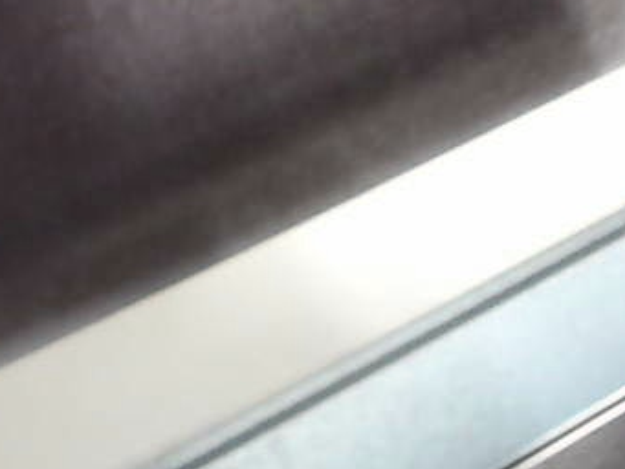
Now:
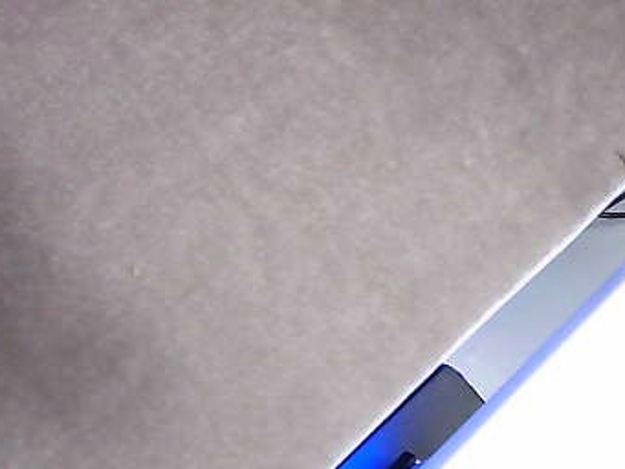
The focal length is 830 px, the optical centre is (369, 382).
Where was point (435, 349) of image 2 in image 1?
out of view
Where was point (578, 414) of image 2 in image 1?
out of view
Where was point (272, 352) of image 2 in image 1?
out of view
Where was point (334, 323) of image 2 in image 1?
out of view
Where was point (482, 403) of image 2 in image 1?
out of view
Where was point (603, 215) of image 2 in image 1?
out of view
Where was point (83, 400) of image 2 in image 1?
out of view
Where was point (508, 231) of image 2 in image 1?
out of view
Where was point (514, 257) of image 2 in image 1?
out of view
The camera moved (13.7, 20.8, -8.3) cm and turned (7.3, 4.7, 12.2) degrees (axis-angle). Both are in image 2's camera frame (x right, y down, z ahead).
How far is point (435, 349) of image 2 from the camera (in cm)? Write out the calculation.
In image 1: out of view, so can't triangulate
Estimated depth ~ 31.7 cm
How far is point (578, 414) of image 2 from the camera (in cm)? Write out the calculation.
In image 1: out of view, so can't triangulate
Estimated depth ~ 33.4 cm
